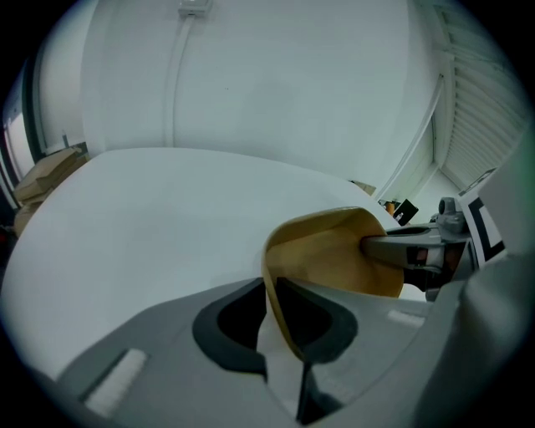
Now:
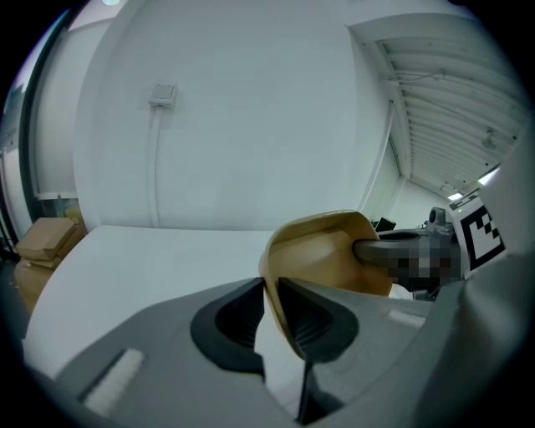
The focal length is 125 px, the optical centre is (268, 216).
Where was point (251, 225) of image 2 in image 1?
[281, 162]
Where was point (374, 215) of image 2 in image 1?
[398, 194]
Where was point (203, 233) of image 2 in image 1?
[226, 156]
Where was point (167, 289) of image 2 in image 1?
[170, 202]
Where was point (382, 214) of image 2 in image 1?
[407, 196]
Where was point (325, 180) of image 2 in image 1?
[367, 133]
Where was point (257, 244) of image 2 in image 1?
[292, 176]
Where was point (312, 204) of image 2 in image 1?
[349, 155]
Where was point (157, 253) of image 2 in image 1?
[166, 167]
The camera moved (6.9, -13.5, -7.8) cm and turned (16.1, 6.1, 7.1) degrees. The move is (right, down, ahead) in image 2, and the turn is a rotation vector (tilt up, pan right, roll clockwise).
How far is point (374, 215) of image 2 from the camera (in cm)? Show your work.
Match in image 1: (398, 194)
Lens distortion: too large to triangulate
Depth by eye ≈ 256.8 cm
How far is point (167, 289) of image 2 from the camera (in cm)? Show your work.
Match in image 1: (170, 202)
Lens distortion: too large to triangulate
Depth by eye ≈ 23.5 cm
